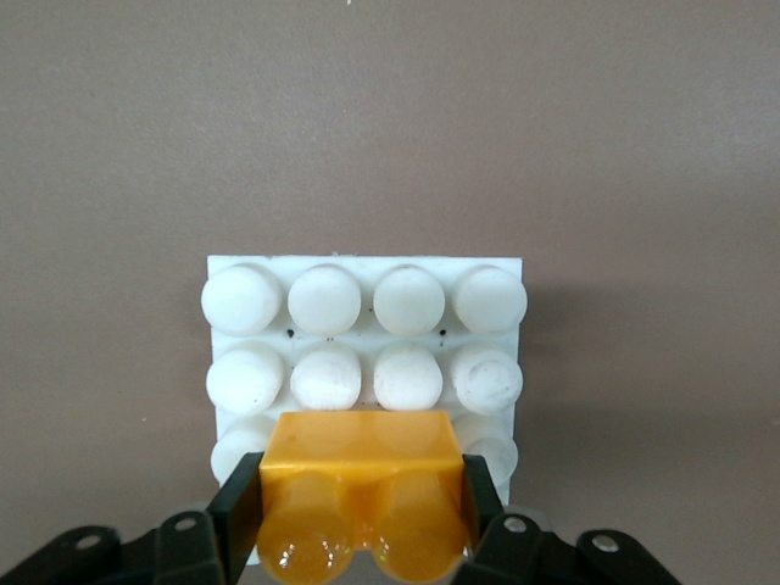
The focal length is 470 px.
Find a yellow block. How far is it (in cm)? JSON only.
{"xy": [354, 480], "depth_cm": 14.1}
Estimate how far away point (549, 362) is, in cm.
20.6
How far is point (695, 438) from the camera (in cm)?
21.5
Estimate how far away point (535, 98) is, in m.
0.189
